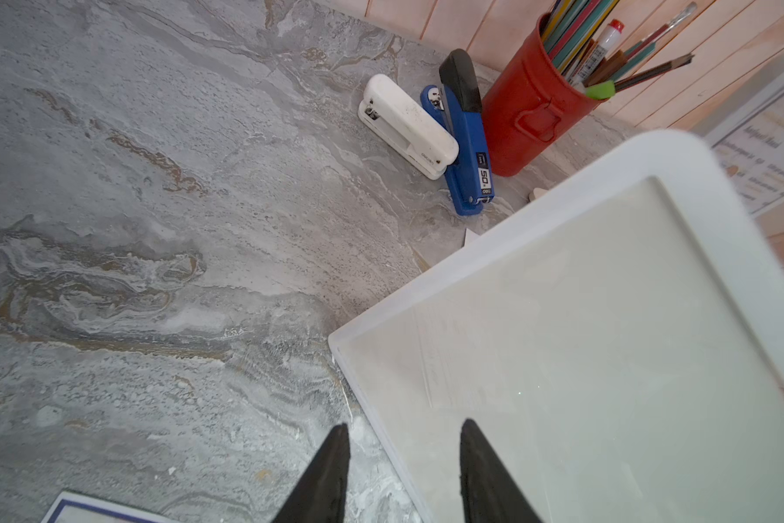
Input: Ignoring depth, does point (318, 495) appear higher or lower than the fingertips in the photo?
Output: Lower.
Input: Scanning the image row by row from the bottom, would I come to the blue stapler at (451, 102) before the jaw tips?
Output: No.
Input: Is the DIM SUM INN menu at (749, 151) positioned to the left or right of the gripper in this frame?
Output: Right.
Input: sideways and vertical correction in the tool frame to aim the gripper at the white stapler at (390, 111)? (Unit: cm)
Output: 1.3 cm to the left, 8.6 cm up.
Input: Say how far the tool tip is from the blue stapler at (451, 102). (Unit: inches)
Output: 11.6 in.
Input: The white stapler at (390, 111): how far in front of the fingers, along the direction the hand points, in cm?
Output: 24.2 cm.
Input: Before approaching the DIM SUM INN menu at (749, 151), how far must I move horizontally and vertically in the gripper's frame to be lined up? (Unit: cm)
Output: 25.5 cm to the right, 6.2 cm up.
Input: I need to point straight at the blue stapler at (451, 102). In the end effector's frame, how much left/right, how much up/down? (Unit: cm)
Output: 4.8 cm to the right, 9.4 cm up.
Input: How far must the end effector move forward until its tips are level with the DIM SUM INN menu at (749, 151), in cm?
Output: 16.7 cm.
